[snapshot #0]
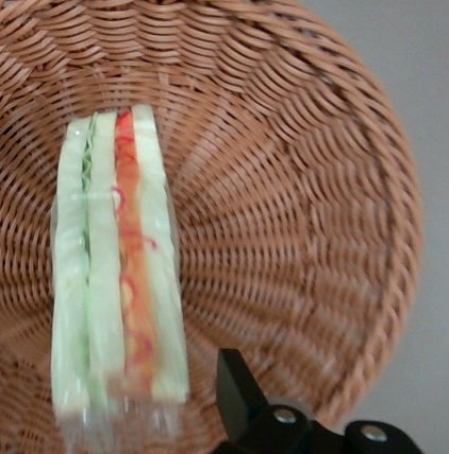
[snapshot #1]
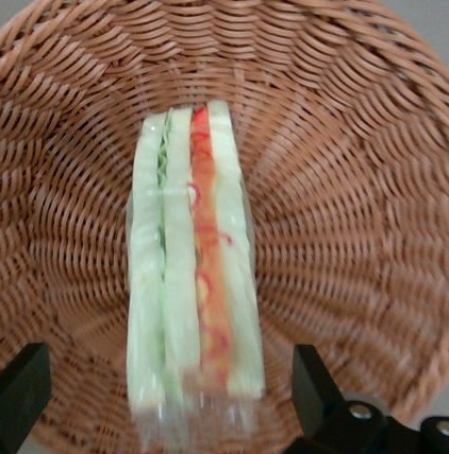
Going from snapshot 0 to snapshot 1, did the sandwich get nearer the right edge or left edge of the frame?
Right edge.
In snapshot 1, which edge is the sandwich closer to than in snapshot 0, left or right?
Right.
